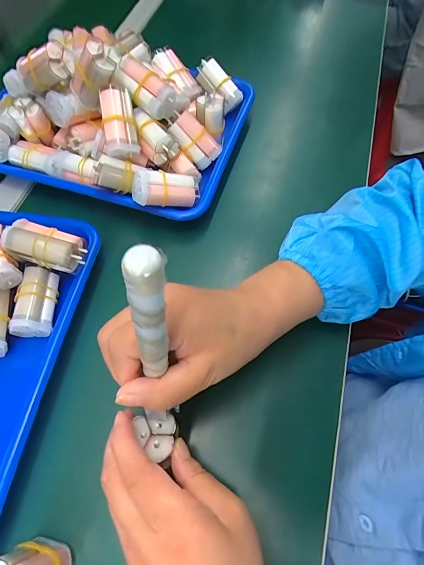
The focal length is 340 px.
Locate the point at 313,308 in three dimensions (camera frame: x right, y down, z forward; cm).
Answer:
(8.3, 2.1, 27.8)

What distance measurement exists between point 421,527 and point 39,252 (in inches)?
14.67

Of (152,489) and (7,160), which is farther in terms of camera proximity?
(7,160)

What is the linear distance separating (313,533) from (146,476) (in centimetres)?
16.9

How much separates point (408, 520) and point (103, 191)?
1.343 ft

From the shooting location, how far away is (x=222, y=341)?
0.217m

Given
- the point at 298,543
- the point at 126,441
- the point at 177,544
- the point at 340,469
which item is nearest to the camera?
the point at 177,544

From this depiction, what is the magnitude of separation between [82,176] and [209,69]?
0.724 feet

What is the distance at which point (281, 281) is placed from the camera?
26.9 centimetres

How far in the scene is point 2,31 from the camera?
1.352m

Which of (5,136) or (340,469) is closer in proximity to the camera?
(340,469)

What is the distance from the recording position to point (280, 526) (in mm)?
280

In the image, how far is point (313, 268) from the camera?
0.276 meters

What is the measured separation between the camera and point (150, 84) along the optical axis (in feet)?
1.180

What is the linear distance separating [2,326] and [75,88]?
0.263 metres

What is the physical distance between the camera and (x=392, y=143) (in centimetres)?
117.3

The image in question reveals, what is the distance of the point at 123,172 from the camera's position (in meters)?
0.363

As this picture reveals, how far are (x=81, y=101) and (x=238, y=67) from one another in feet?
1.765

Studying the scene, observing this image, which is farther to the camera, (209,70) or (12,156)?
(209,70)

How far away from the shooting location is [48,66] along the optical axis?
13.66 inches

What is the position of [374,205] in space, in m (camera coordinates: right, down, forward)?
(0.150, -0.071, 0.312)

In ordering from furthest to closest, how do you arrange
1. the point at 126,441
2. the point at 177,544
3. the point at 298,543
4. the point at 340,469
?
the point at 340,469 > the point at 298,543 > the point at 126,441 > the point at 177,544

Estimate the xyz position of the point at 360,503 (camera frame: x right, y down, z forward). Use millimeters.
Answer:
(127, 188, 288)
